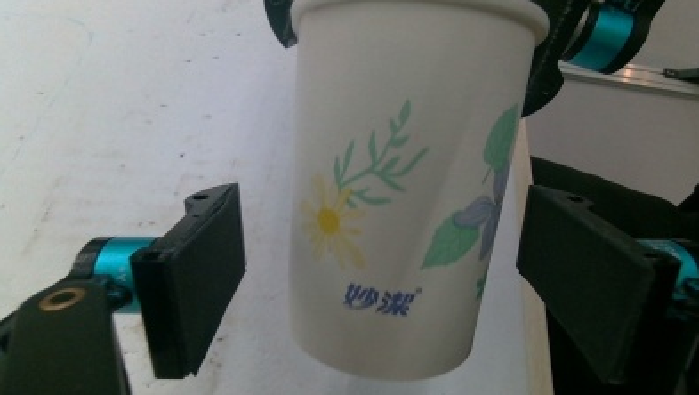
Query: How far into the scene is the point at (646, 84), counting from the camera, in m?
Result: Around 1.028 metres.
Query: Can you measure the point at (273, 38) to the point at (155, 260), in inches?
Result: Estimated: 10.0 inches.
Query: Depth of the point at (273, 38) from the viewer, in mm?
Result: 286 millimetres, roughly.
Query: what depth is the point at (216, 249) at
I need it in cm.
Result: The depth is 9.0 centimetres.
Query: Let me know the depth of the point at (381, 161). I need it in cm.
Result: It's 7.7 centimetres away.
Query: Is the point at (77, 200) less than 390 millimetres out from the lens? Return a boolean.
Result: true
